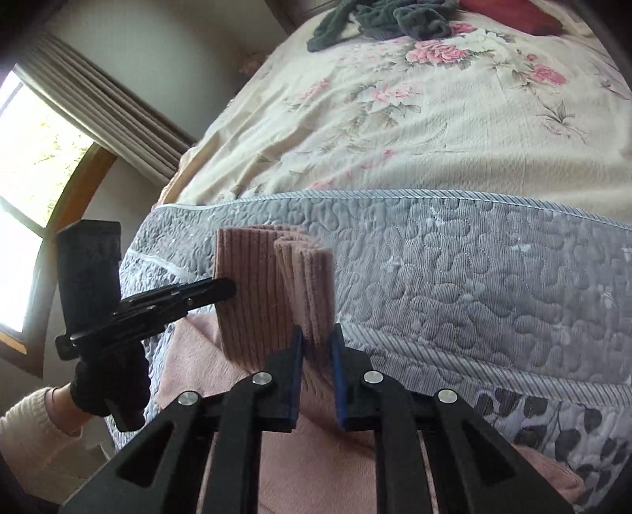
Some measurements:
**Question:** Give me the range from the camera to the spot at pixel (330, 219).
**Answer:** Close to 30.6 cm.

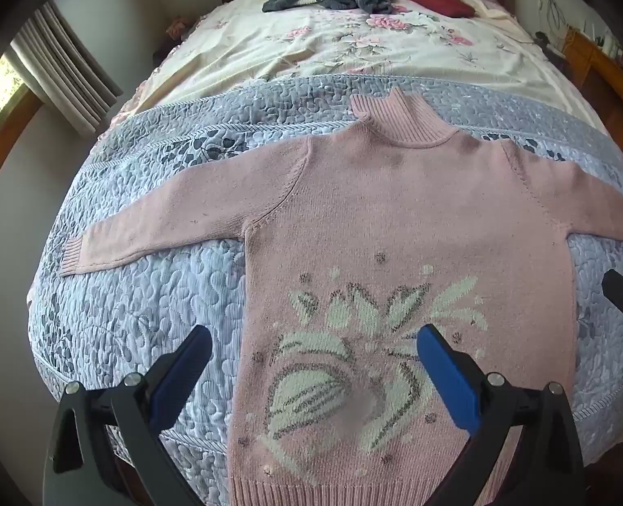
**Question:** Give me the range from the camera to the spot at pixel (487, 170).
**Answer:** Close to 30.8 cm.

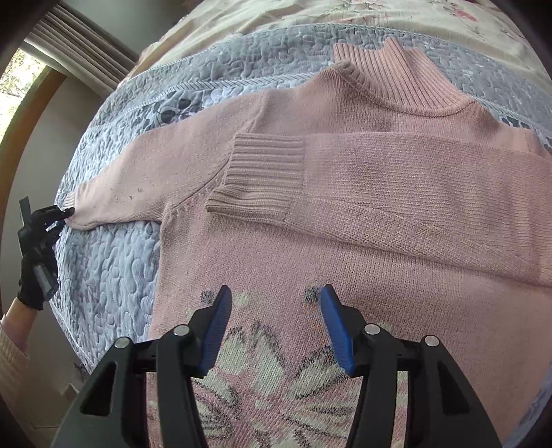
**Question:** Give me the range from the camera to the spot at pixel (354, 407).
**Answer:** Close to 11.1 cm.

